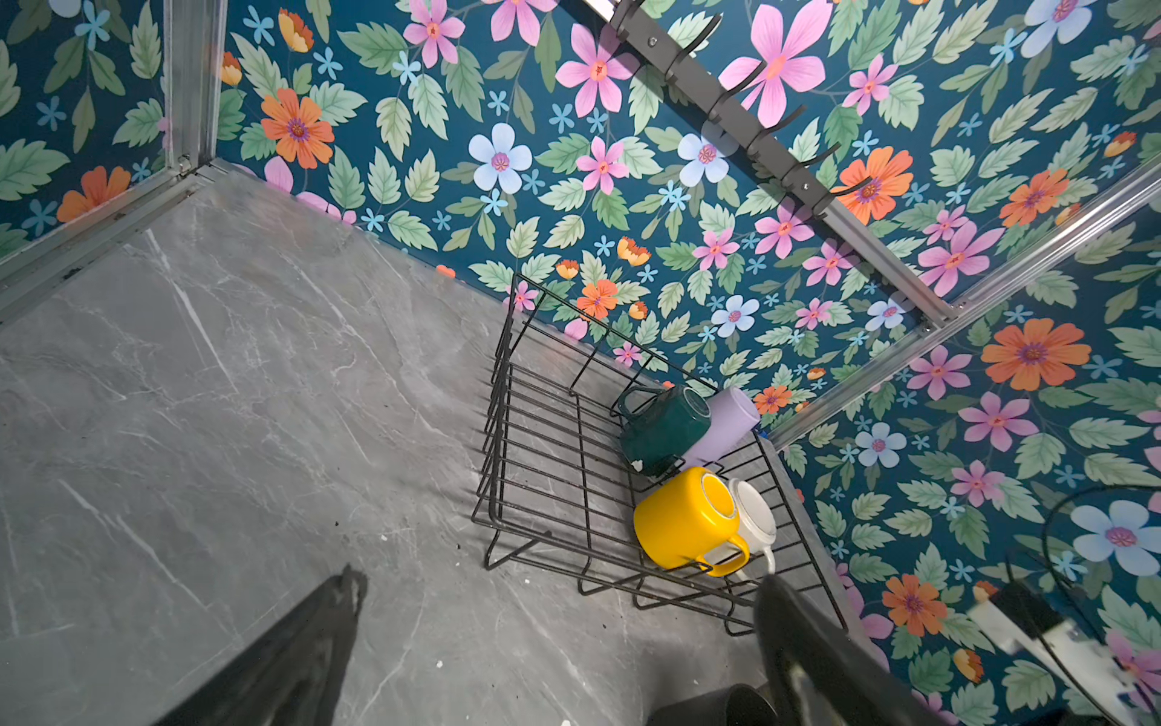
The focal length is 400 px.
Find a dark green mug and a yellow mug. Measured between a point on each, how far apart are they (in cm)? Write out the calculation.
Dark green mug: pixel (667, 427), depth ≈ 52.4 cm
Yellow mug: pixel (687, 518), depth ≈ 43.5 cm
Gap in the image plane ≈ 7.9 cm
Depth gap = 52.4 - 43.5 = 8.9 cm
Straight-line distance = sqrt(gap in the image plane^2 + depth gap^2) = sqrt(7.9^2 + 8.9^2) = 11.9 cm
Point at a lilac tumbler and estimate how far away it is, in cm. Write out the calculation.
Pixel: (735, 417)
Edges: (681, 468), (746, 396)
Apparent span = sqrt((746 - 681)^2 + (468 - 396)^2) = 97 px
True span ≈ 13.6 cm
Depth = focal length * true span / apparent span = 400 * 13.6 / 97 = 56.1 cm
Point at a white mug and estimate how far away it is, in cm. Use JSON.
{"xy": [756, 518], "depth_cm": 49.9}
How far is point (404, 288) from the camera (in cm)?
56.9
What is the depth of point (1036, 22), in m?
0.498
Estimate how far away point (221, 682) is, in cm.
6.5
